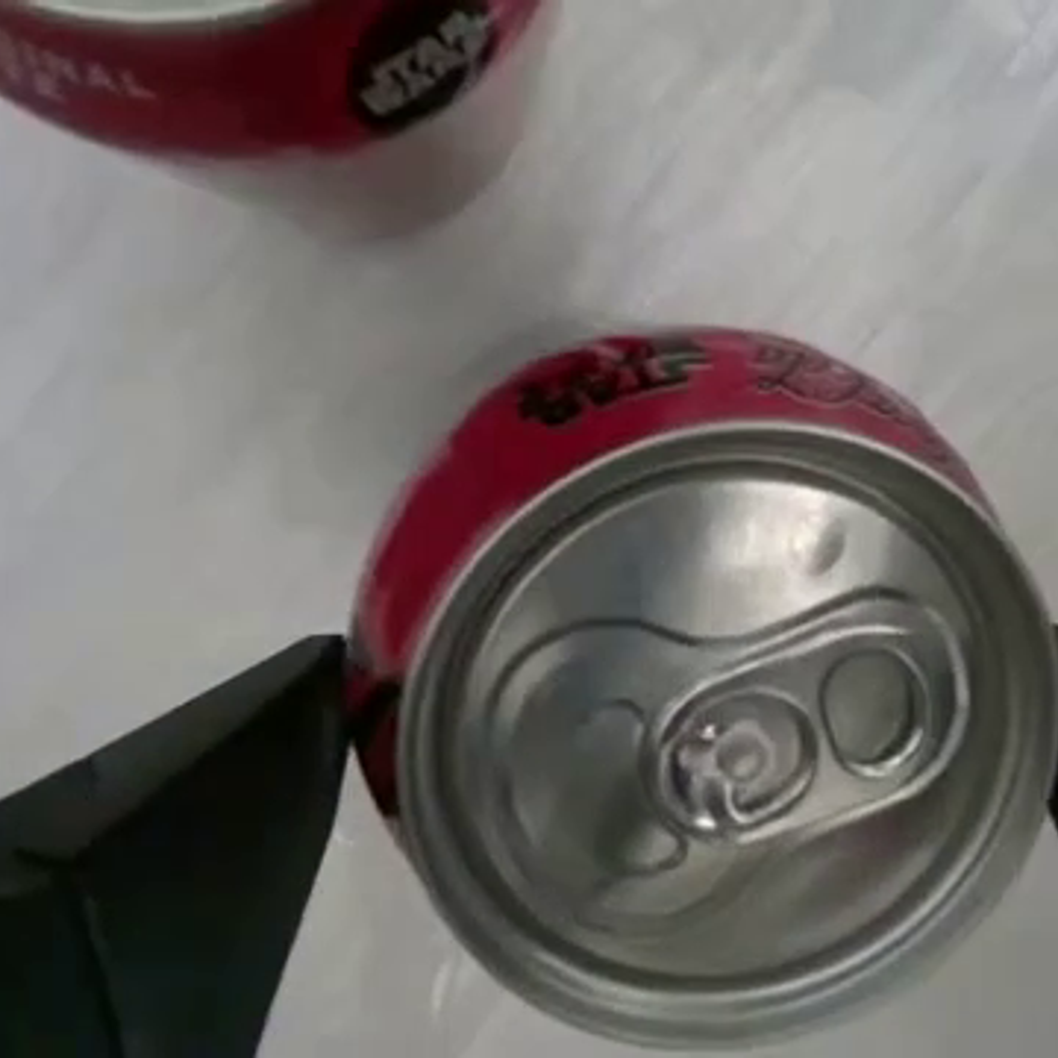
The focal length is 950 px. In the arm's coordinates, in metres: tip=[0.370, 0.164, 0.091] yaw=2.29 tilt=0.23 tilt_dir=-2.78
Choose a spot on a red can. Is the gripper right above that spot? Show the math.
Red can: at (700, 706)
Going straight down, the gripper lands at: (679, 684)
Error right in the picture ≈ -0.002 m
Error up in the picture ≈ 0.006 m (measured parallel to the ground, though from here the point appears below the landing spot)
Picture right, in the arm's axes = (cos(yaw), sin(yaw)) = (cos(2.29), sin(2.29)) = (-0.659, 0.752)
Picture up, in the arm's axes = (-sin(yaw), cos(yaw)) = (-0.752, -0.659)
Move = error right * picture right + error up * picture up = -0.002 * (-0.659, 0.752) + 0.006 * (-0.752, -0.659) = (-0.003, -0.005) m
Goal = tip + move = (0.370, 0.164) + (-0.003, -0.005) = (0.367, 0.159) m
Length of the move = sqrt((-0.003)^2 + (-0.005)^2) = 0.006 m
Lined up (within 0.02 m)? 0.006 < 0.02, so yes
